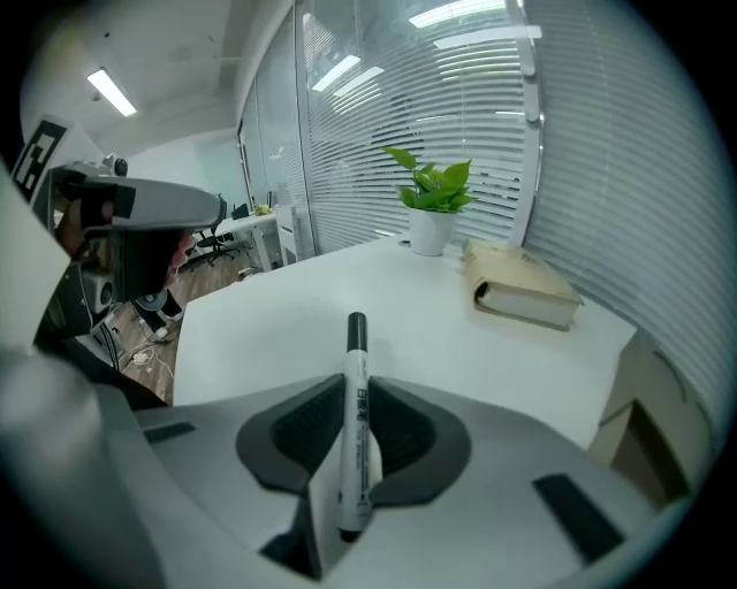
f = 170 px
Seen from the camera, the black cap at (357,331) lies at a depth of 0.13m.
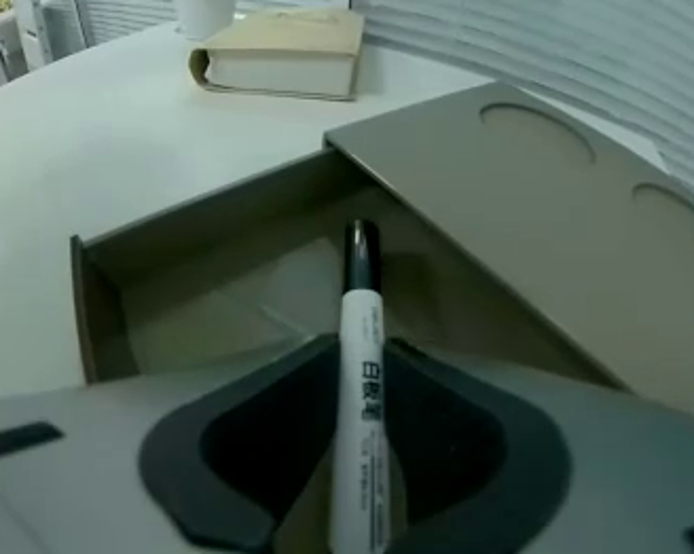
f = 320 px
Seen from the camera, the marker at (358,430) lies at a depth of 0.11m.
